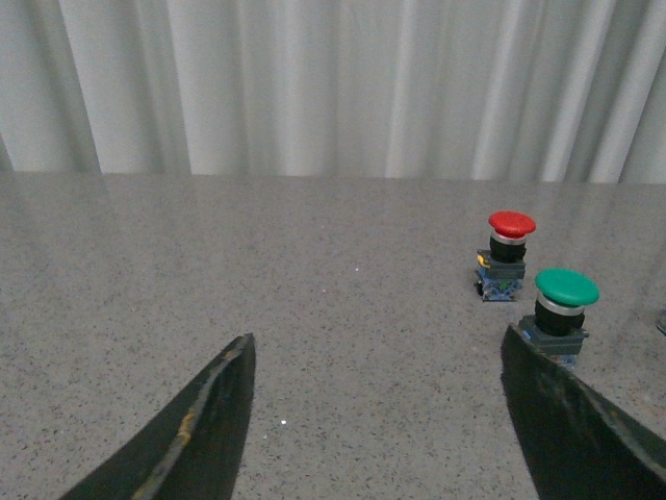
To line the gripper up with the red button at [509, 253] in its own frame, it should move 14.4 cm to the right and 10.7 cm down.
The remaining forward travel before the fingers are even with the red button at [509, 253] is 23.2 cm.
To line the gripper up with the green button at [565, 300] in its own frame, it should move 13.8 cm to the right and 8.5 cm down.
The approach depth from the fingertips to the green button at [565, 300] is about 13.3 cm.
